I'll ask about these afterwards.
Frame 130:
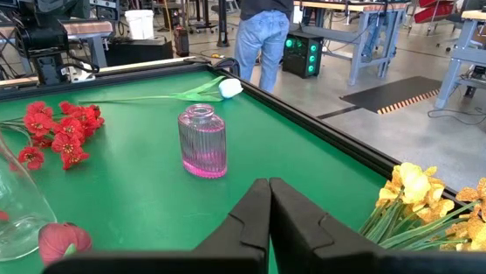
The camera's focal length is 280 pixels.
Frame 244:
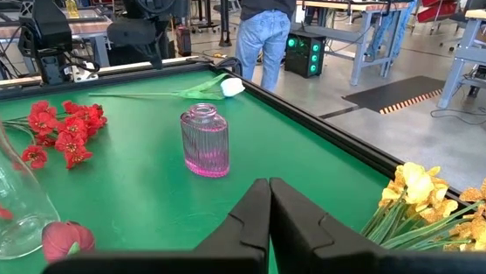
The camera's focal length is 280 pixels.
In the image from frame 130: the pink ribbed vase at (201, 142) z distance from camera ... 0.3 metres
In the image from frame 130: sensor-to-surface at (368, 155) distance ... 0.4 metres
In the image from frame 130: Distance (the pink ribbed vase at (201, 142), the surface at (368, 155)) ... 0.2 metres
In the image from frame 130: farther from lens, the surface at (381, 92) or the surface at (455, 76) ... the surface at (381, 92)
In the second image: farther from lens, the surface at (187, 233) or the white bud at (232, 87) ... the white bud at (232, 87)
